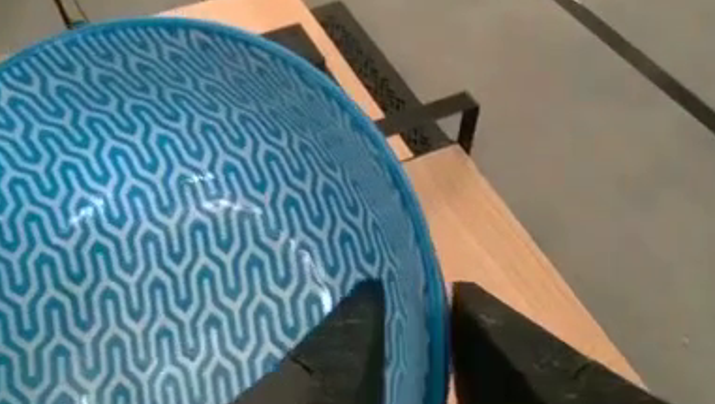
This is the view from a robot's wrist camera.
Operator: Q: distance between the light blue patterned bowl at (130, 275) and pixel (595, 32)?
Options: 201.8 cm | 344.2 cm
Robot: 201.8 cm
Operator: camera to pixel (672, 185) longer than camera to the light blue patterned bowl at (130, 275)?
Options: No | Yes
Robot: Yes
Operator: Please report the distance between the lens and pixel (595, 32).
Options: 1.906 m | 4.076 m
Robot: 1.906 m
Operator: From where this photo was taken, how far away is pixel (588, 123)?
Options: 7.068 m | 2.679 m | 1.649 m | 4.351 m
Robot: 1.649 m
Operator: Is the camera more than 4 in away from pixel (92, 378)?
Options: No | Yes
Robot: Yes
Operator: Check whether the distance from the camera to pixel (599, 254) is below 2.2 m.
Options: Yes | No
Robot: Yes
